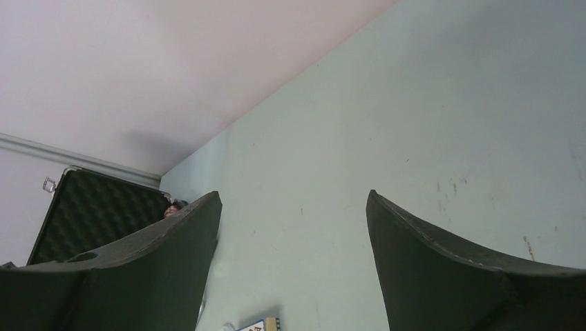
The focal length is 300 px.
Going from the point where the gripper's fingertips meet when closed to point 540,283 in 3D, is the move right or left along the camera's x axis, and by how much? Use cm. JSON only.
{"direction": "right", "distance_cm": 4.0}

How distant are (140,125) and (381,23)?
0.554m

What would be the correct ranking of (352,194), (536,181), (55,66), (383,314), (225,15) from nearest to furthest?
1. (536,181)
2. (383,314)
3. (352,194)
4. (225,15)
5. (55,66)

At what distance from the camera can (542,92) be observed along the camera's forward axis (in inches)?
8.83

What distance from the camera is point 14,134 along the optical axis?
0.727 meters

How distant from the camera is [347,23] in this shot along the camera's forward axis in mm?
410

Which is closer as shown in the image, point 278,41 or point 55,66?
point 278,41

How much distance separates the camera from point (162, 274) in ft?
0.270

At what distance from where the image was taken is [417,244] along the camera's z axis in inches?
3.54

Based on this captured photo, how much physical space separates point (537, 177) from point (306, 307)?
252mm

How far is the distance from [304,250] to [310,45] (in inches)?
11.68

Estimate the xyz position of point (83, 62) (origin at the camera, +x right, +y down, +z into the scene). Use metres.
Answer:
(-0.354, -0.173, 0.494)

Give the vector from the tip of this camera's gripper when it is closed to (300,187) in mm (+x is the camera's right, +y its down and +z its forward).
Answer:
(9, 13, 253)

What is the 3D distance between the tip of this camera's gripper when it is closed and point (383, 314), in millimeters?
183

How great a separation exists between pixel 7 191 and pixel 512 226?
989 millimetres

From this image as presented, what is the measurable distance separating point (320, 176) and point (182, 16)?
291mm

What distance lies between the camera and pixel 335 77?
0.420m

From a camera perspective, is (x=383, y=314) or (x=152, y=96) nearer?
(x=383, y=314)

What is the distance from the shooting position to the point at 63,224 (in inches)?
23.46

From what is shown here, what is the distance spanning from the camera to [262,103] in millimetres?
559

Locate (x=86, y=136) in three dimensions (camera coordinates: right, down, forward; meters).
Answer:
(-0.516, -0.071, 0.726)

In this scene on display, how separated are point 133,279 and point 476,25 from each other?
340 millimetres

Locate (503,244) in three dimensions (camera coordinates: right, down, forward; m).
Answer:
(0.151, 0.057, 0.214)

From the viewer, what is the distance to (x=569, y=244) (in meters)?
0.188

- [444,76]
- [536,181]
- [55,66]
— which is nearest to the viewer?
[536,181]

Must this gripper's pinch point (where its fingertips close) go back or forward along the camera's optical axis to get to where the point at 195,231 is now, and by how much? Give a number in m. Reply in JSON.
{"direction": "back", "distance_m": 0.040}

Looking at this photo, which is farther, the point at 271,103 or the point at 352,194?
the point at 271,103
